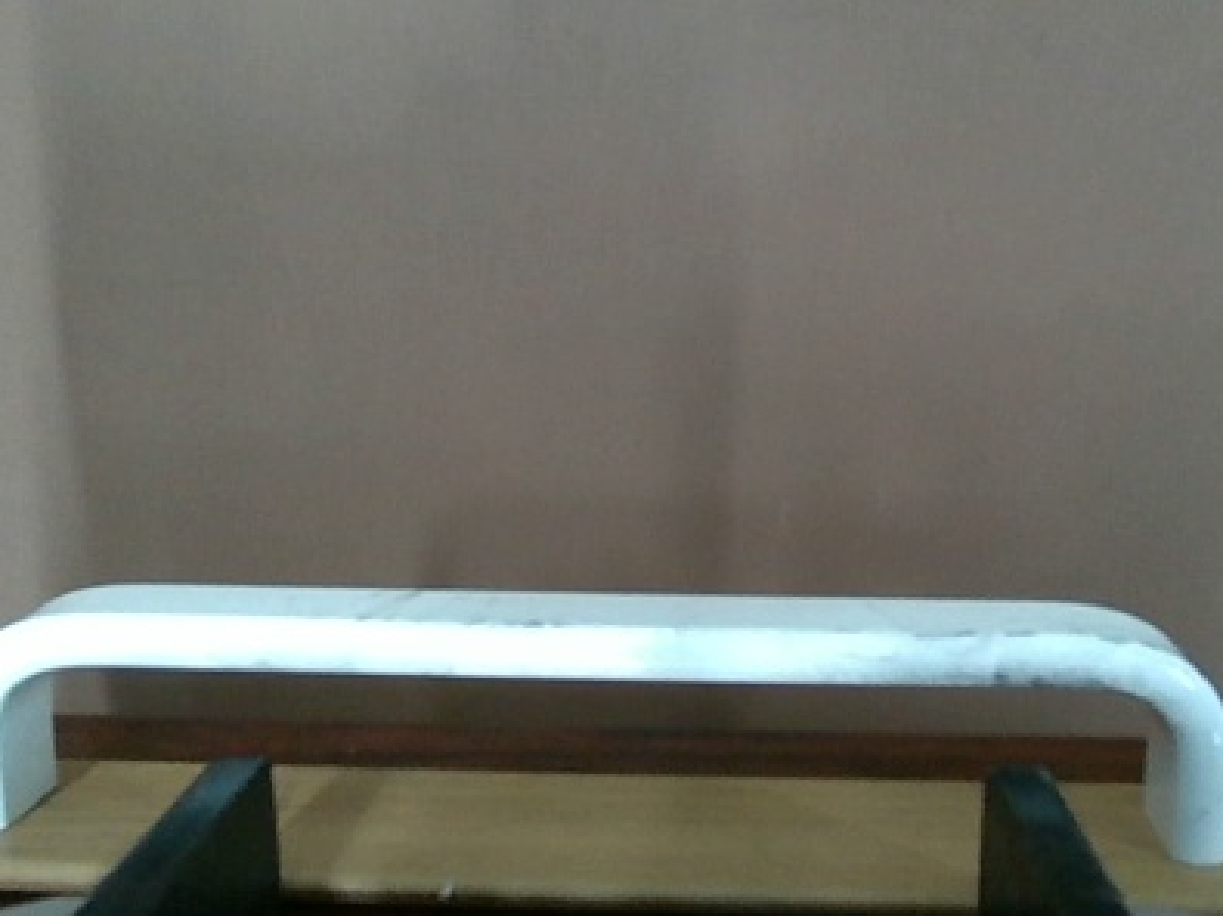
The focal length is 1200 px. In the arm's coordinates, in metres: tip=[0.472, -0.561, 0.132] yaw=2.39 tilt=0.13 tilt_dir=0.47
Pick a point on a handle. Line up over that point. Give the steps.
Handle: at (586, 660)
Where the gripper would land: (627, 831)
Error right in the picture ~ -0.004 m
Error up in the picture ~ 0.025 m
Picture right, in the arm's axes = (cos(yaw), sin(yaw)) = (cos(2.39), sin(2.39)) = (-0.731, 0.683)
Picture up, in the arm's axes = (-sin(yaw), cos(yaw)) = (-0.683, -0.731)
Move = error right * picture right + error up * picture up = -0.004 * (-0.731, 0.683) + 0.025 * (-0.683, -0.731) = (-0.014, -0.021) m
New position = tip + move = (0.472, -0.561) + (-0.014, -0.021) = (0.458, -0.582) m
Length of the move = sqrt((-0.014)**2 + (-0.021)**2) = 0.025 m
Already lined up (within 0.02 m)? 0.025 >= 0.02, so no
